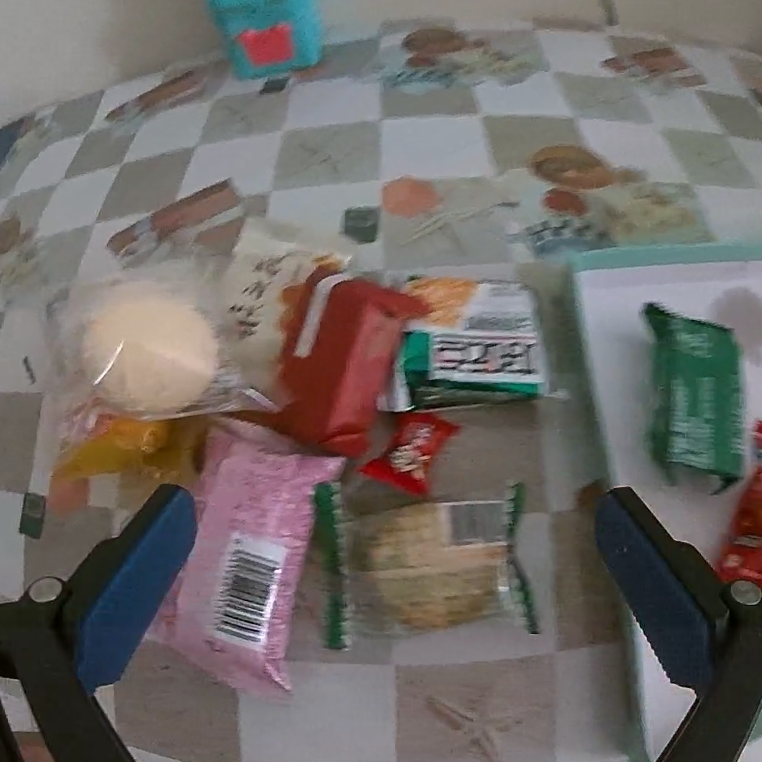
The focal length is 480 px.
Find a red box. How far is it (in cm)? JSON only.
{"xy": [344, 360], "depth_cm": 17.3}
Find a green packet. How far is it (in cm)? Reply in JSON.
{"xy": [692, 399], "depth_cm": 16.7}
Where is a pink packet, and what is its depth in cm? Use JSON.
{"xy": [243, 547], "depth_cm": 15.0}
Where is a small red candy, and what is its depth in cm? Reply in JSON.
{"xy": [411, 442], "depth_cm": 18.3}
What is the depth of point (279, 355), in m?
0.193
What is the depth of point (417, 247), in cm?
24.1
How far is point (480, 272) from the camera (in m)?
0.232
